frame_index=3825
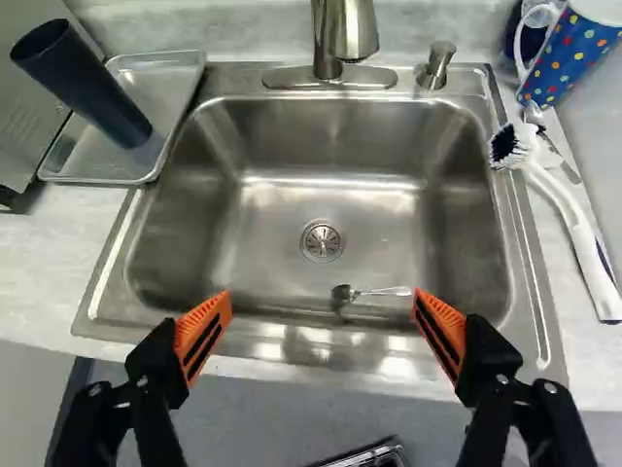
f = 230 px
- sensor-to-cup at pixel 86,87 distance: 31.5 cm
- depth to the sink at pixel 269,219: 58.9 cm
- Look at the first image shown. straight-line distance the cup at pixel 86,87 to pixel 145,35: 26.3 cm
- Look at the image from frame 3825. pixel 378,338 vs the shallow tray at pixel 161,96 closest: pixel 378,338
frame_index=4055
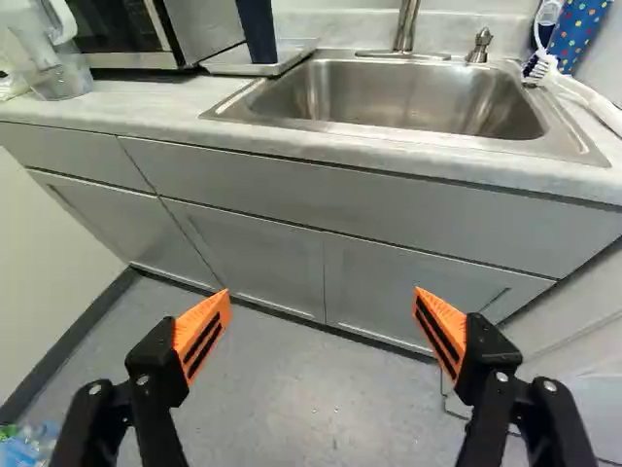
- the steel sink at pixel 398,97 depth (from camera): 67.3 cm
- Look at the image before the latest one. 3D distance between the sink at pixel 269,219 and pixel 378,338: 40.4 cm
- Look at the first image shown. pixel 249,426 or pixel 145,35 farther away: pixel 249,426
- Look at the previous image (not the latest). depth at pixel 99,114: 34.9 cm
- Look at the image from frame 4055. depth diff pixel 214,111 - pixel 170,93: -8.5 cm
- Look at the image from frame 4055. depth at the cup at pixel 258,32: 56.2 cm
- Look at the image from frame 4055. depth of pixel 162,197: 60.5 cm
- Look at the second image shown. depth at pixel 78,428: 8.5 cm
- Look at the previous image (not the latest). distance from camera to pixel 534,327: 27.6 cm
